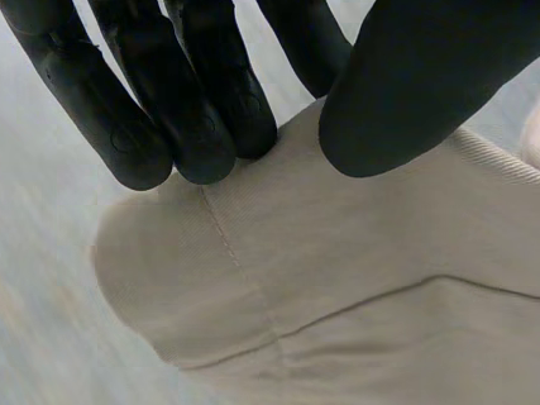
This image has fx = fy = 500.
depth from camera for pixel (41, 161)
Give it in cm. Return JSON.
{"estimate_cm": 59.5}

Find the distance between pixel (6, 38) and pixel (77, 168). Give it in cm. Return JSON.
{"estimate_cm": 19.1}

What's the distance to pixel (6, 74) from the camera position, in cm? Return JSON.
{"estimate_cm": 60.3}

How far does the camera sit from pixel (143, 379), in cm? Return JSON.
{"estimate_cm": 58.0}

